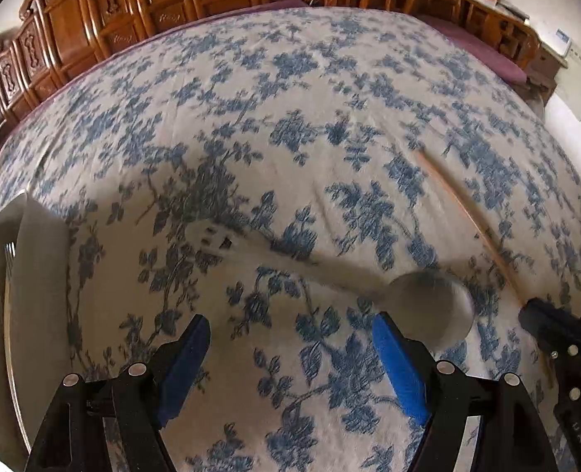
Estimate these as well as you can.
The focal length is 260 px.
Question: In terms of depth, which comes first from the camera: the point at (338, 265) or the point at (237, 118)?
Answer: The point at (338, 265).

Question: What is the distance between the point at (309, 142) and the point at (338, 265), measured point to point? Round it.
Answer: Roughly 0.09 m in a straight line.

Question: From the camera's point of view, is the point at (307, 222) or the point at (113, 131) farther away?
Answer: That would be the point at (113, 131).

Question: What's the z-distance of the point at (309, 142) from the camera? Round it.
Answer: Roughly 0.17 m.

